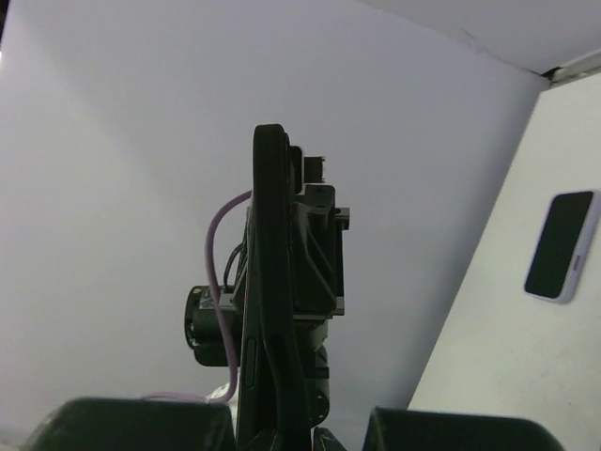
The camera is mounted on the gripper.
[request] Of the two, pixel 158,132 and pixel 596,193, which one is farther back?
[reply] pixel 158,132
[request] What's the z-distance of pixel 462,372 from the camera? (Unit: cm)
[reply] 53.7
[request] How far is pixel 438,42 located from pixel 158,132? (Unit: cm)
[reply] 45.4
[request] How far away does pixel 110,209 sit from the point where this was shot? (Unit: cm)
[reply] 58.1
[request] Tell me the distance from the camera to pixel 547,48. (Unit: cm)
[reply] 53.7
